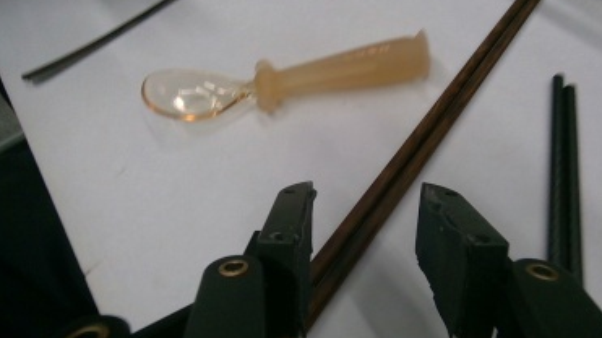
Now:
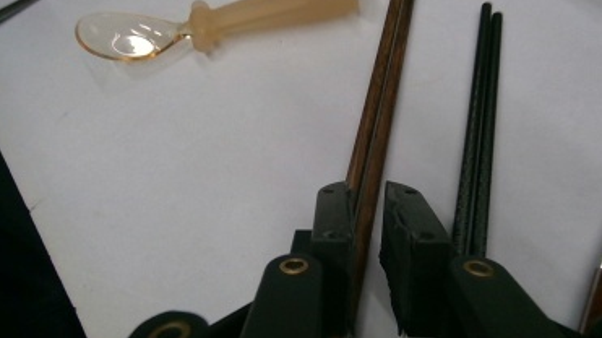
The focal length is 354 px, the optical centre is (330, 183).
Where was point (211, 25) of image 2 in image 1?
[276, 85]
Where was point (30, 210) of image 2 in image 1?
[84, 273]
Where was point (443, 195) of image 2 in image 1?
hidden
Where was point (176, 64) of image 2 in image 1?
[237, 122]
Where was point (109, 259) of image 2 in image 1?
hidden
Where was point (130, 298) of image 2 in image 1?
out of view
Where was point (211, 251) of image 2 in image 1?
hidden
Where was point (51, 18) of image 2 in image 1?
[110, 71]
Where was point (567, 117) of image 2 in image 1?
out of view
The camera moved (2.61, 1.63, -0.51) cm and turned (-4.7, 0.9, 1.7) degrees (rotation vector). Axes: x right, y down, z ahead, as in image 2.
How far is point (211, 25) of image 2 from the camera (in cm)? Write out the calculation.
In image 1: (276, 85)
Lens distortion: small
With the camera's turn undone = (276, 85) rotated by (4.7, -0.9, -1.7) degrees = (265, 54)
Disparity in x = 265 - 211 = 54 px
Pixels from centre = 265 - 330 = -65 px
Depth = (focal length * move right - pixels from centre * move ahead) / disparity = (354 * 2.61 - (-65) * (-0.51)) / 54 = (923.94 - 33.15) / 54 = 890.79 / 54 = 16.5 cm
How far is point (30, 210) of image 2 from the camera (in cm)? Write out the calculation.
In image 1: (84, 273)
Lens distortion: small
With the camera's turn undone = (84, 273) rotated by (4.7, -0.9, -1.7) degrees = (83, 251)
Disparity in x = 83 - 30 = 53 px
Pixels from centre = 83 - 330 = -247 px
Depth = (focal length * move right - pixels from centre * move ahead) / disparity = (354 * 2.61 - (-247) * (-0.51)) / 53 = (923.94 - 125.97) / 53 = 797.97 / 53 = 15.1 cm
